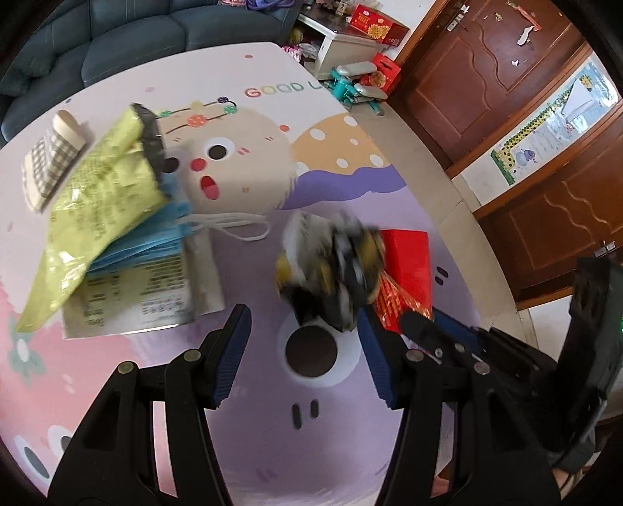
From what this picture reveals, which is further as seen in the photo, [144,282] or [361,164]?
[361,164]

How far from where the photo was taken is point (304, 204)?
8.04 inches

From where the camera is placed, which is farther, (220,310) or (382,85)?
(382,85)

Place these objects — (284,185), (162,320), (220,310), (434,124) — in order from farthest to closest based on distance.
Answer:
(434,124), (284,185), (220,310), (162,320)

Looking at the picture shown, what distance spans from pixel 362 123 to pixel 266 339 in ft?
5.082

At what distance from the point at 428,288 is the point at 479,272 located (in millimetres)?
1554

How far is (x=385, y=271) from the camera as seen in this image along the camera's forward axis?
17.5cm

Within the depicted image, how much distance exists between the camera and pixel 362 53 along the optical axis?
49.26 inches

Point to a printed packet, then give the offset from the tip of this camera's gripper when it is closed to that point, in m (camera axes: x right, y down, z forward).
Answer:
[136, 300], offset (-0.105, 0.000, -0.011)

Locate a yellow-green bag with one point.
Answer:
(94,199)

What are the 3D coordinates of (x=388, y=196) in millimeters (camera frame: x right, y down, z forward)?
(87, -51, 240)

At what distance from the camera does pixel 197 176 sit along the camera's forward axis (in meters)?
0.183

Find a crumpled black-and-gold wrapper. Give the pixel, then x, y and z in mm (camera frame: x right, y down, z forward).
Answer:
(331, 269), at (16, 14, 144)

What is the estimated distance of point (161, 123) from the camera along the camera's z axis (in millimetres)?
190

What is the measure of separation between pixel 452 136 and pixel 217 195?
197.2cm

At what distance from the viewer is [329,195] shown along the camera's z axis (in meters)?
0.216

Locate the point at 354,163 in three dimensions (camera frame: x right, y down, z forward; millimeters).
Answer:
(52, -87, 241)

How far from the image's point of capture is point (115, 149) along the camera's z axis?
92 mm

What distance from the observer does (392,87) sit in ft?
4.735

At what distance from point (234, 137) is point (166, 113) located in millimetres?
88
